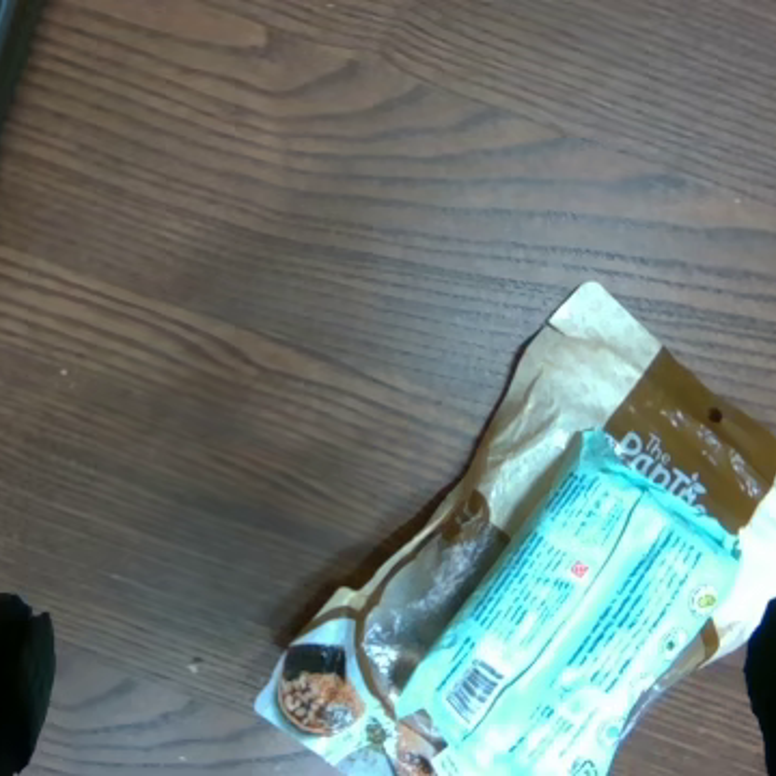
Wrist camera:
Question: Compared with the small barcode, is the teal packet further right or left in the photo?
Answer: right

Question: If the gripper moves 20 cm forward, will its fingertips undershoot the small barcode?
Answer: nope

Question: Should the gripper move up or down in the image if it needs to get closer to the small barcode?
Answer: down

